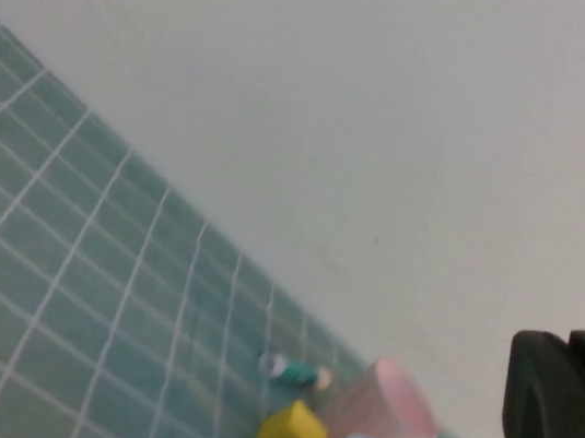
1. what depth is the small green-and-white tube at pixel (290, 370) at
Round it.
0.55 metres.
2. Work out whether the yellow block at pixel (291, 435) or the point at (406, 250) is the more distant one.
The point at (406, 250).
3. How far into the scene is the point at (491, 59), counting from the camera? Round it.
0.57 metres.
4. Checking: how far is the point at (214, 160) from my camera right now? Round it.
0.61 metres.
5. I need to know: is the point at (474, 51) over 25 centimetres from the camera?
Yes.
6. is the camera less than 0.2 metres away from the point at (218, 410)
No.
